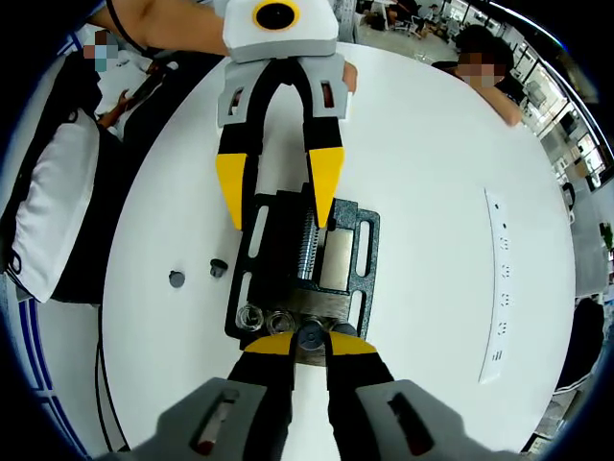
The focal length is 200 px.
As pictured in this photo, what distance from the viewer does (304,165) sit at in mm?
229

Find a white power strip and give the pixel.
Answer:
(501, 289)

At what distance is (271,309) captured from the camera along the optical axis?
0.143m

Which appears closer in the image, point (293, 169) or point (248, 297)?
point (248, 297)

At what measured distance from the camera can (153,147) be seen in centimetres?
25.1

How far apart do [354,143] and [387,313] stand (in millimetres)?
206

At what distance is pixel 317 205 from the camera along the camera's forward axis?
0.116 meters

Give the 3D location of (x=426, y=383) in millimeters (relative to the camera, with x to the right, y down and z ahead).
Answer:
(131, 165, 156)

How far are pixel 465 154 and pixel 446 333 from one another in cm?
27.9

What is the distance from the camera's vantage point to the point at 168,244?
0.202 m

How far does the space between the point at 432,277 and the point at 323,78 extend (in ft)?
0.703

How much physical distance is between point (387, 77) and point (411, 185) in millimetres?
275

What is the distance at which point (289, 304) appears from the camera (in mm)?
144

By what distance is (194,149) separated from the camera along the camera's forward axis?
24.2cm

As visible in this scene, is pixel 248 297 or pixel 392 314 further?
pixel 392 314

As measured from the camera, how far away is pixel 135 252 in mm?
200

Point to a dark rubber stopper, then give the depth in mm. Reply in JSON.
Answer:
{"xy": [309, 336], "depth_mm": 118}

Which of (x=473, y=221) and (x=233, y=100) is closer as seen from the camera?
(x=233, y=100)

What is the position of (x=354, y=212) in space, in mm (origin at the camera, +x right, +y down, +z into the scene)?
(42, -23, 190)
